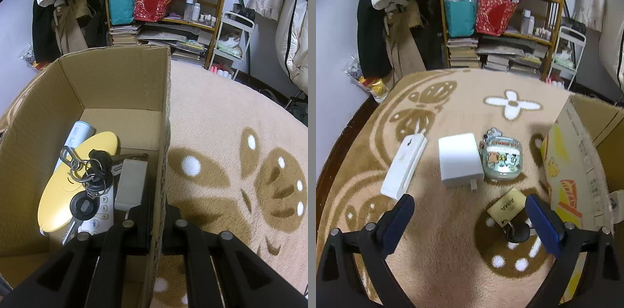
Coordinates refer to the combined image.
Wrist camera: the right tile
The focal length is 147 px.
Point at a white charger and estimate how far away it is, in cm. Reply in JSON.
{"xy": [459, 162], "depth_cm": 18.1}
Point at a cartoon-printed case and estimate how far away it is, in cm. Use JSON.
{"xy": [502, 159], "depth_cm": 18.2}
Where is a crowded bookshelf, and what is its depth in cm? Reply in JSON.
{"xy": [496, 47], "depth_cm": 77.2}
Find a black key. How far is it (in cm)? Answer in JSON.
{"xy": [517, 233], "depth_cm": 14.6}
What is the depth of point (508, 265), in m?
0.14
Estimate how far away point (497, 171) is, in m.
0.18
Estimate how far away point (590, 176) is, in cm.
9.6
